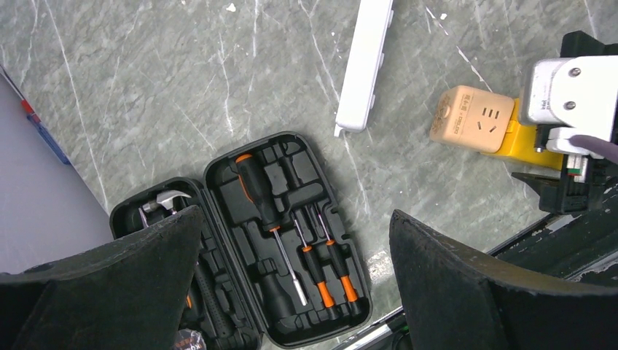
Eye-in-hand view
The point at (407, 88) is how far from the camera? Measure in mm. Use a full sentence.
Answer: The camera sees the point at (407, 88) at a depth of 373 mm.
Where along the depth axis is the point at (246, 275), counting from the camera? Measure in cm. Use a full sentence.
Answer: The point at (246, 275) is at a depth of 39.7 cm.
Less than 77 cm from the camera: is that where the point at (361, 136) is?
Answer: yes
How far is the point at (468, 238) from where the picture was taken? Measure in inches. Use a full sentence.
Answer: Seen from the camera, the point at (468, 238) lies at a depth of 14.8 in.
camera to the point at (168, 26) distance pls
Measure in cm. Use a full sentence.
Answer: Seen from the camera, the point at (168, 26) lies at a depth of 41.7 cm.
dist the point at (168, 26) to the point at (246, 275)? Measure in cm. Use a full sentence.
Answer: The segment joining the point at (168, 26) and the point at (246, 275) has a length of 34.3 cm.
